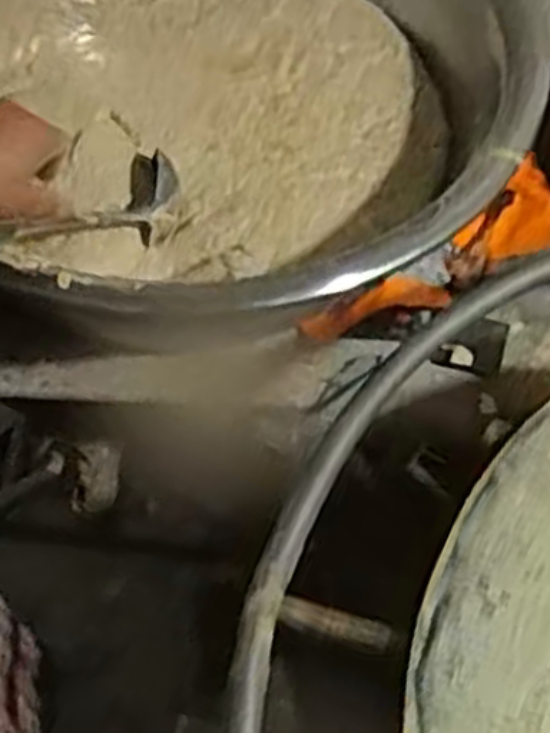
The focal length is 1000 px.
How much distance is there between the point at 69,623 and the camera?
1394 mm

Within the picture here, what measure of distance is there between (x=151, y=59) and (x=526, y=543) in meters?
0.61

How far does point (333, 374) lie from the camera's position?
0.88 m

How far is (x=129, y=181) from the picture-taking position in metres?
0.89

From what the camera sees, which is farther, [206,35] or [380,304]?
[206,35]

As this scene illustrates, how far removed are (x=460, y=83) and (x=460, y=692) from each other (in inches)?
24.66

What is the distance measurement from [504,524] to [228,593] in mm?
854

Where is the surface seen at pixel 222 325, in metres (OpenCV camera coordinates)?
(-0.046, -0.035, 0.878)

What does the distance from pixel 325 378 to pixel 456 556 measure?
1.059 feet

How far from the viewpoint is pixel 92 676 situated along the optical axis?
4.460 ft

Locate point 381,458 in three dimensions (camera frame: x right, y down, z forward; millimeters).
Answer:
(157, 138, 1498)

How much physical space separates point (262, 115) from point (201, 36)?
4.66 inches

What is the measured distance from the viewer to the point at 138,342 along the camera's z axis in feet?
2.83

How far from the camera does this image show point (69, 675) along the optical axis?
1.36m

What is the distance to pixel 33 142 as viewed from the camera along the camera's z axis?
0.64 metres

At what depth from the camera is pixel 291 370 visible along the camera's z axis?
0.87 meters

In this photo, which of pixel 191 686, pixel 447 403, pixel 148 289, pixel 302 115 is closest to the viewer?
pixel 148 289

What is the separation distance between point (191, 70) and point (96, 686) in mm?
834

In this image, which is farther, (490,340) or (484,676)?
(490,340)

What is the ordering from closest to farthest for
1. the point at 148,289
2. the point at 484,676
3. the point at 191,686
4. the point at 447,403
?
1. the point at 484,676
2. the point at 148,289
3. the point at 447,403
4. the point at 191,686

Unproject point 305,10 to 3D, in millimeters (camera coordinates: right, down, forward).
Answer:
(29, -347, 1014)

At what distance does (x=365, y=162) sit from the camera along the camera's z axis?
0.91 meters
